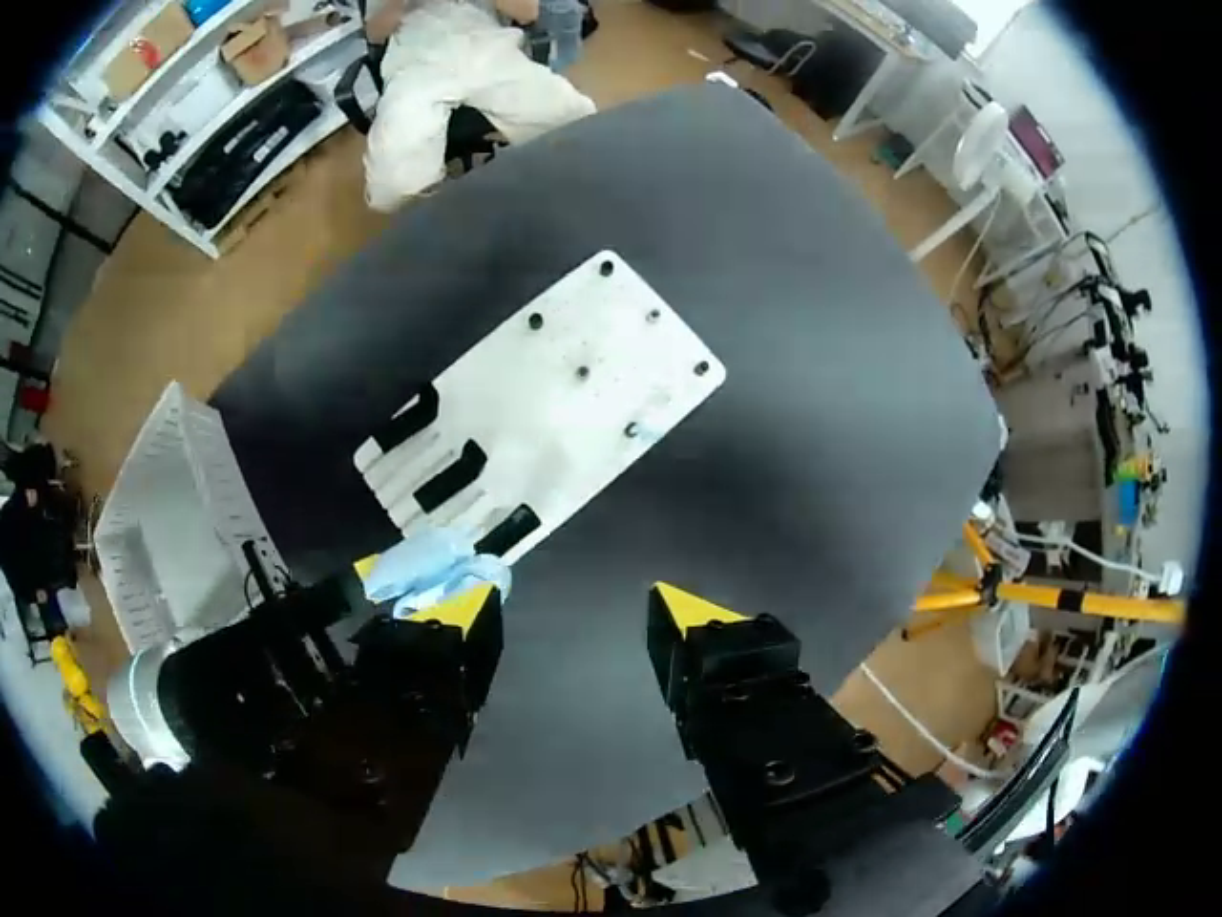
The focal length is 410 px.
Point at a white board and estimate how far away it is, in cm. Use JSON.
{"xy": [596, 367], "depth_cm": 32.8}
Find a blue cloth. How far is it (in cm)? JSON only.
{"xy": [434, 564], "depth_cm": 13.6}
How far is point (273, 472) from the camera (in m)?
0.314
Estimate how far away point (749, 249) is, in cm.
35.5
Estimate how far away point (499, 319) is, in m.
0.336
